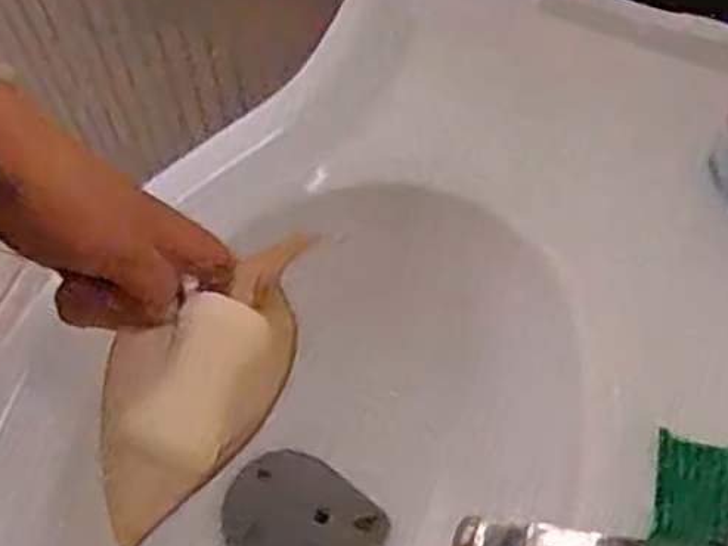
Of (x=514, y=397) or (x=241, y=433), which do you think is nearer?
(x=241, y=433)

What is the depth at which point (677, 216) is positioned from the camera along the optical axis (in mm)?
686

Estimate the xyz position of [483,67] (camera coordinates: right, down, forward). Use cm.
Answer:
(8.7, -15.0, 72.4)

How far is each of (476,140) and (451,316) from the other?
0.427 feet

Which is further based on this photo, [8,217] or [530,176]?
[530,176]

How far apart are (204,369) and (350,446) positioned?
24.8cm

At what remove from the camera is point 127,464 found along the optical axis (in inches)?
19.46

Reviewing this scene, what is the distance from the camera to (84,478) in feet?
2.01

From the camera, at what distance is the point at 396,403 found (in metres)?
0.74

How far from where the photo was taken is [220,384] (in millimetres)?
512

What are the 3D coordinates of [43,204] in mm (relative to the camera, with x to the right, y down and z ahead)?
(-148, -32, 466)

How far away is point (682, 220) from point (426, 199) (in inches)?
7.16

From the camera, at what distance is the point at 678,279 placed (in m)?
0.69

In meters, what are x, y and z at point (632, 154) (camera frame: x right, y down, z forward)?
(0.189, -0.084, 0.694)

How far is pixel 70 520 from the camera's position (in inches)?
23.72

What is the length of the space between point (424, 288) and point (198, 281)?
250 millimetres

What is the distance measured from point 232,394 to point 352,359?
9.42 inches

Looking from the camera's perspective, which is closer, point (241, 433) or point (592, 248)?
point (241, 433)

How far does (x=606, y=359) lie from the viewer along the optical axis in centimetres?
70.1

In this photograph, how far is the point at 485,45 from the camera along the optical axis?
723 millimetres

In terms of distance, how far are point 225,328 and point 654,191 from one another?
33.5cm
